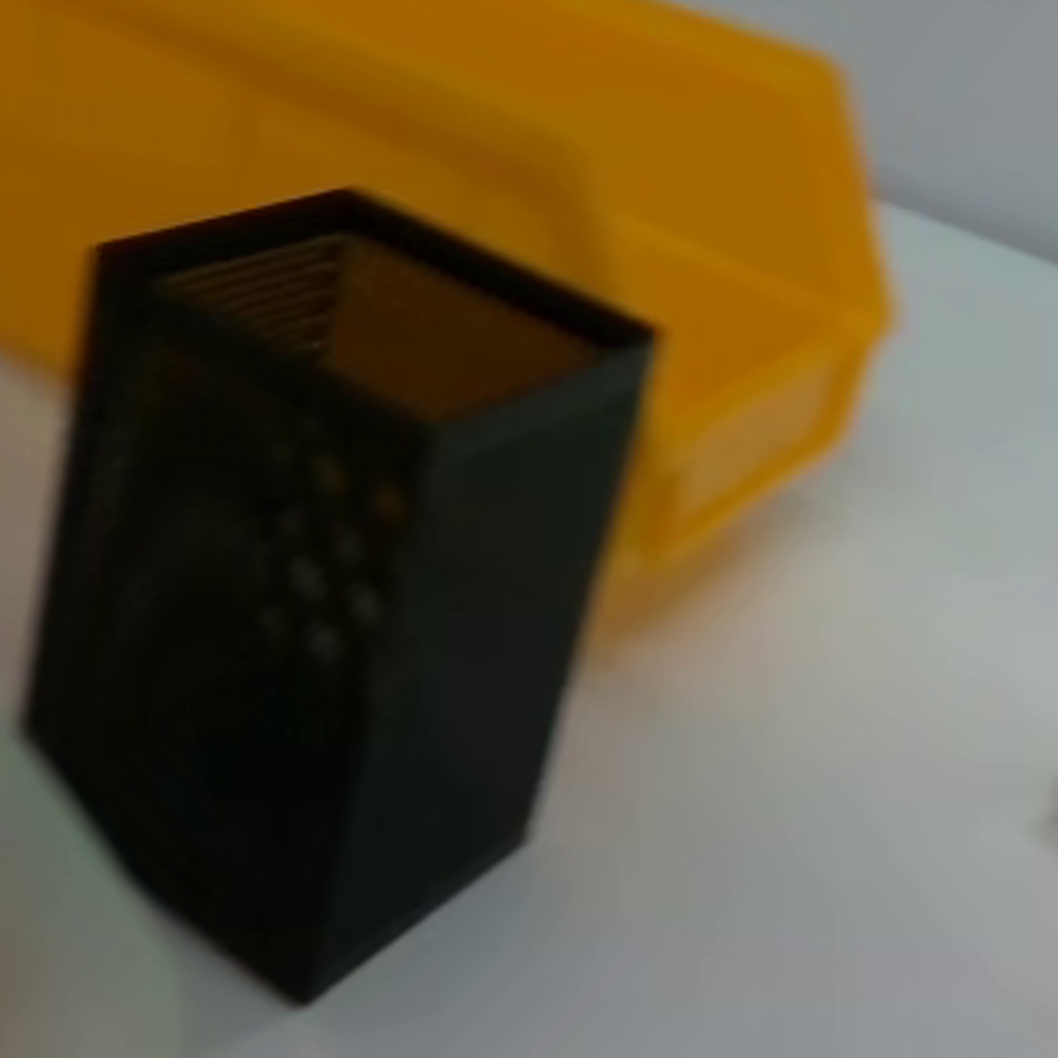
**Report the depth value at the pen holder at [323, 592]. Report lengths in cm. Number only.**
31.0

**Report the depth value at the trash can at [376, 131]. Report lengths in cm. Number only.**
43.9

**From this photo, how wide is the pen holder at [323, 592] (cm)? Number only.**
9.6

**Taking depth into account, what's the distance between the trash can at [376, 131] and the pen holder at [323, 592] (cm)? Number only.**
15.2

